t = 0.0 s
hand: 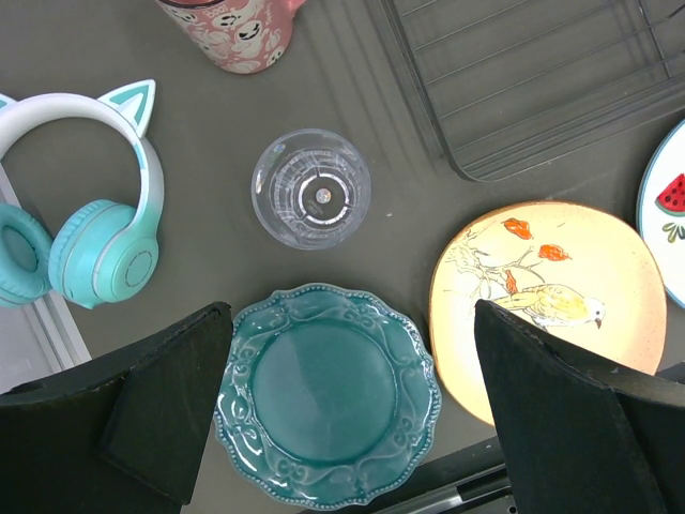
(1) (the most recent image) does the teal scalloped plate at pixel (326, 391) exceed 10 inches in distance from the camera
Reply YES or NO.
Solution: YES
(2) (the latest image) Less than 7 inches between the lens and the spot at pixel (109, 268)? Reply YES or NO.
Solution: NO
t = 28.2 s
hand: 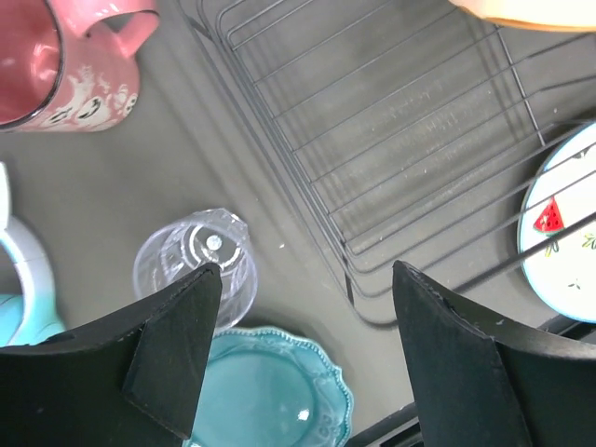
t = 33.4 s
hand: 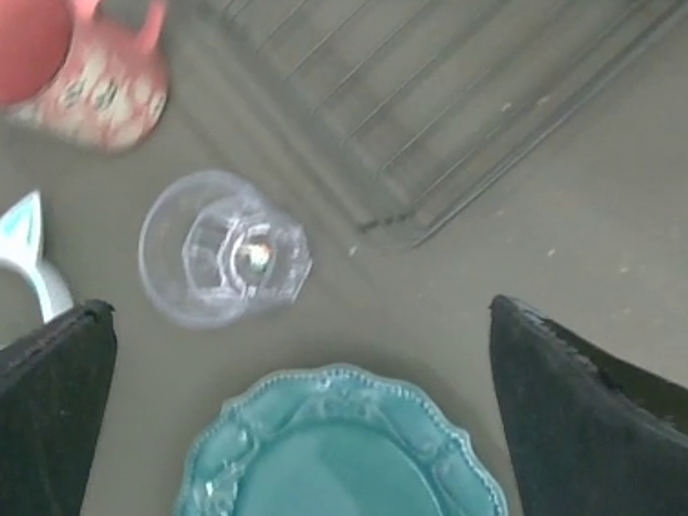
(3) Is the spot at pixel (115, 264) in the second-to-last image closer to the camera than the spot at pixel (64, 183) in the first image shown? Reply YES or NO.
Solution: YES
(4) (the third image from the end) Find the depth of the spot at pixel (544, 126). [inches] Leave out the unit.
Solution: 14.3
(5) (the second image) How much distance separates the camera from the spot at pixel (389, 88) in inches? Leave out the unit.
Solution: 12.3
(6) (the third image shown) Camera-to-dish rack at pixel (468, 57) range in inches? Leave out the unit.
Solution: 17.6
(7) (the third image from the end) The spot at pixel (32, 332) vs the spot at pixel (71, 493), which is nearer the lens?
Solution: spot at pixel (71, 493)
